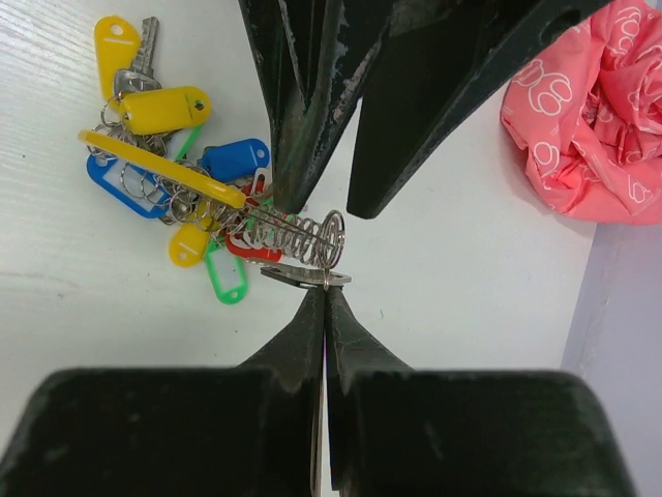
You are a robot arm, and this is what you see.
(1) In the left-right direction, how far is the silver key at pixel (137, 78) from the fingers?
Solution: 0.103 metres to the left.
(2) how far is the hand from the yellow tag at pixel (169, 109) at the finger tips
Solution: 0.148 metres.
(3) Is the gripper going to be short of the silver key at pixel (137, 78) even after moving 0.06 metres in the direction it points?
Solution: Yes.
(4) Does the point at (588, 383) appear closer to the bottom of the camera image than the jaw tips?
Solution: Yes.
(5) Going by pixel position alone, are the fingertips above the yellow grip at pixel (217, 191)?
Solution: No.
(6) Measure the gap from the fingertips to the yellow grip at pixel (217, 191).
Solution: 0.054 metres.
